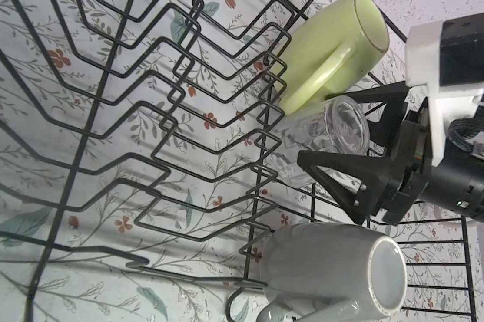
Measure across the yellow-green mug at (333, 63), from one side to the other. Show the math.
Physical size ≈ 7.6 cm
Edge pixels: (303, 23), (351, 86)
Size in pixels = √((351 - 303)² + (86 - 23)²) = 79 px
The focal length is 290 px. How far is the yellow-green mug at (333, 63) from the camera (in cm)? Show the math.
Depth = focal length × physical size / size in pixels = 290 × 7.6 / 79 = 27.9 cm
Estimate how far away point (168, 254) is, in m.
0.238
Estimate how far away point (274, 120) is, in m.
0.332
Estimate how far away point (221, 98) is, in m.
0.297
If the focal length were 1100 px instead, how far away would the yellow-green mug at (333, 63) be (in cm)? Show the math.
Depth = focal length × physical size / size in pixels = 1100 × 7.6 / 79 = 105.8 cm
